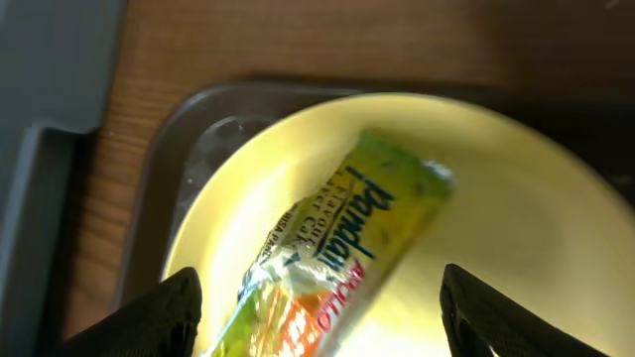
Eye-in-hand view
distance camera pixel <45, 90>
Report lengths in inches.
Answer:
6.7 inches.
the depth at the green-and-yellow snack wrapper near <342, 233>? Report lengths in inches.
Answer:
5.2 inches.
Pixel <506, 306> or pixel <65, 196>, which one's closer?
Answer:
Pixel <506, 306>.
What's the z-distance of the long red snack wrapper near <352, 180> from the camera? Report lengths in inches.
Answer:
I'd need a view that shows the long red snack wrapper, and this one doesn't.
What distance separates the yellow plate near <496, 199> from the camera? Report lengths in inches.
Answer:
4.9 inches.
